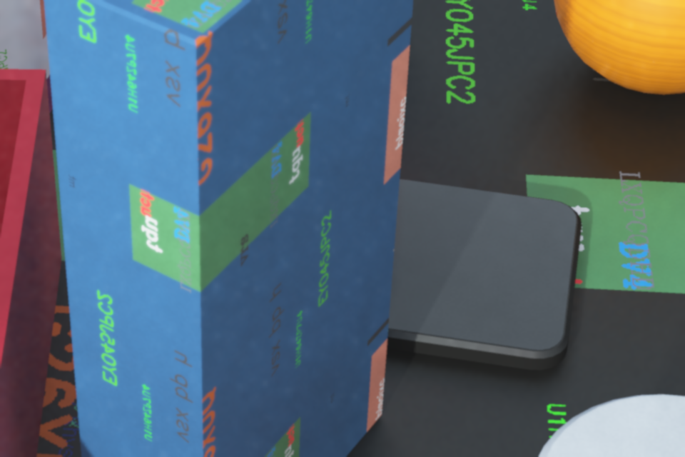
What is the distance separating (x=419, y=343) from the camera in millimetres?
567

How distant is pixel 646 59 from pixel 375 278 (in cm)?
17.7

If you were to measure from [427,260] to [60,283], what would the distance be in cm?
11.6

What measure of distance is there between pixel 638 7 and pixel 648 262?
0.087 metres

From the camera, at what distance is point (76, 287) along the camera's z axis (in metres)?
0.440

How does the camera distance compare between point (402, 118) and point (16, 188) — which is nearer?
point (402, 118)

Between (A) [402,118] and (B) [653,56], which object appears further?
(B) [653,56]

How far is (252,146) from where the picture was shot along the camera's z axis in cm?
40.9

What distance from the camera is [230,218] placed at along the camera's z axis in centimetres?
41.3

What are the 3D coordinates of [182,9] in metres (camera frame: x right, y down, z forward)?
(-0.032, -0.044, 0.377)

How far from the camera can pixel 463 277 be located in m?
0.586

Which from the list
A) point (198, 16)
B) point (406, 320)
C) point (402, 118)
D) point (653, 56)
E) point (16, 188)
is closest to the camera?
point (198, 16)

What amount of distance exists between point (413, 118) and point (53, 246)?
148 mm

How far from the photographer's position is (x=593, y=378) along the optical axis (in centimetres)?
56.7

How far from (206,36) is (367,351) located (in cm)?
16.9

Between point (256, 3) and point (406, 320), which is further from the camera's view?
point (406, 320)

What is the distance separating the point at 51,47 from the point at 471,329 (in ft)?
0.698

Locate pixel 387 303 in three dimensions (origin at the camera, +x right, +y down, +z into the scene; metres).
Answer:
(0.012, 0.021, 0.519)

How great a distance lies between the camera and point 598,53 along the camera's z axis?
2.122 ft

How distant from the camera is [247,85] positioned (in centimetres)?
39.5

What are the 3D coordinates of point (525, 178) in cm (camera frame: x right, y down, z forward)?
(6.2, -1.7, 63.6)

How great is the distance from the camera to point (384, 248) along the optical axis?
0.502 metres

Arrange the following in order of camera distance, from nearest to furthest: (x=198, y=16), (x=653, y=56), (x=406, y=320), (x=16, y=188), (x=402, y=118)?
(x=198, y=16) < (x=402, y=118) < (x=16, y=188) < (x=406, y=320) < (x=653, y=56)
